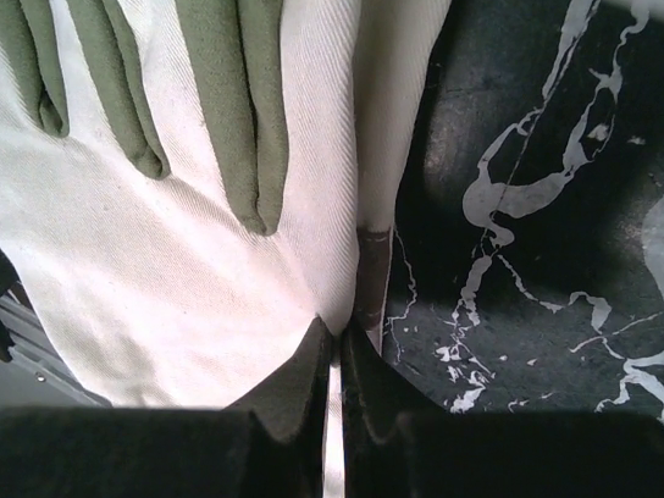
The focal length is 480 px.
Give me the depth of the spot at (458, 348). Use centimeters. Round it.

Roughly 15 cm.

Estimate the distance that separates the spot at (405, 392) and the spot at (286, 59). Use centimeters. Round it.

roughly 7 cm

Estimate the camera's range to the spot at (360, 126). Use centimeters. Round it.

Its depth is about 11 cm.

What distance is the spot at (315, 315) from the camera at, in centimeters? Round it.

The spot at (315, 315) sits about 14 cm away.

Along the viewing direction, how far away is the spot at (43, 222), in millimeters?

I'd estimate 160 mm.

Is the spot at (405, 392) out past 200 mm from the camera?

Nope.

